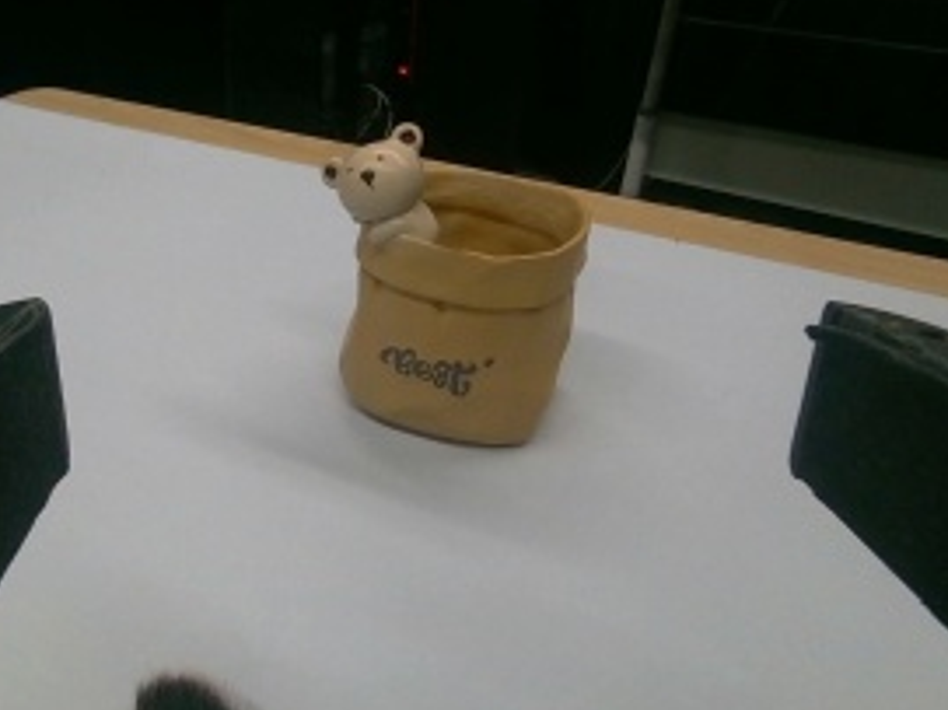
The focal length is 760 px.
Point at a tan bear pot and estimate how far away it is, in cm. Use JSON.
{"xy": [463, 320], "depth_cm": 24.0}
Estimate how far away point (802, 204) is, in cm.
154.4
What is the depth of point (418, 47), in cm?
198.1
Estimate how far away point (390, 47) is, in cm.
201.7
